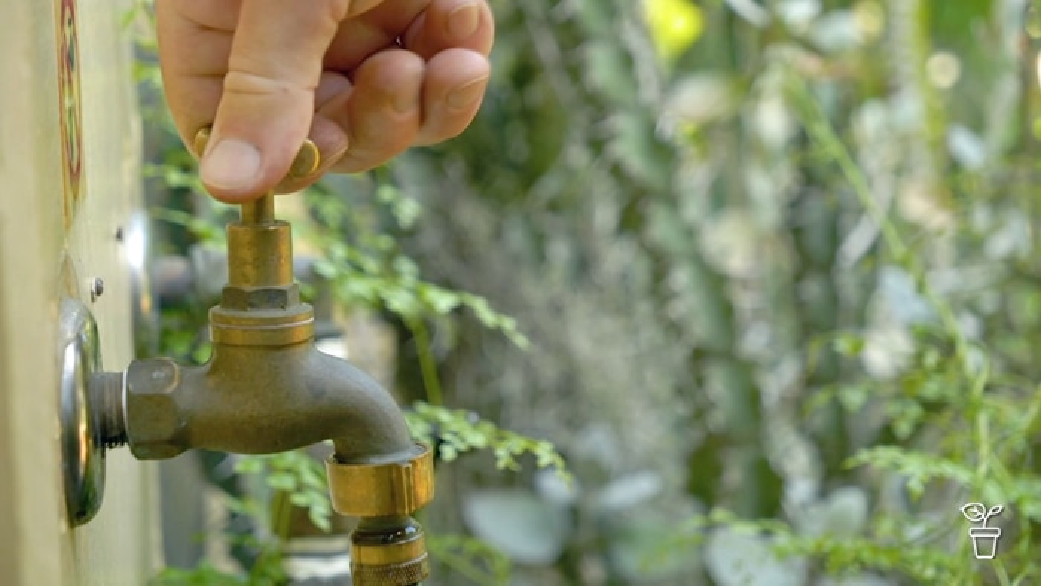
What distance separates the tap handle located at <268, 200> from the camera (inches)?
23.1 inches
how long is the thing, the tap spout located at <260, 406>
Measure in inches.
3.0 inches
